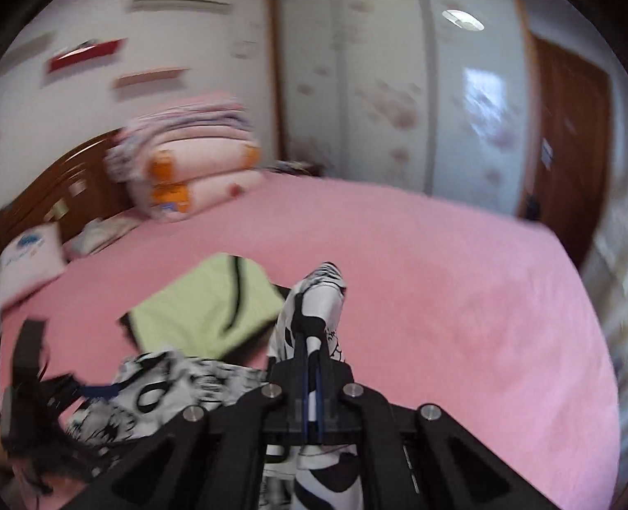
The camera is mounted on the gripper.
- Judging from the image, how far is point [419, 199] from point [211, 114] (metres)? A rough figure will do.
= 1.06
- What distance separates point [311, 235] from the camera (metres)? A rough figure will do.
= 0.77
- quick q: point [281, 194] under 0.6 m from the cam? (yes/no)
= no
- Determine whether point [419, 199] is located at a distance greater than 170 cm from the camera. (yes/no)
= no
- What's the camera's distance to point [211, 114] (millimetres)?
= 1014
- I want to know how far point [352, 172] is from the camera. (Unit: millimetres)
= 2037
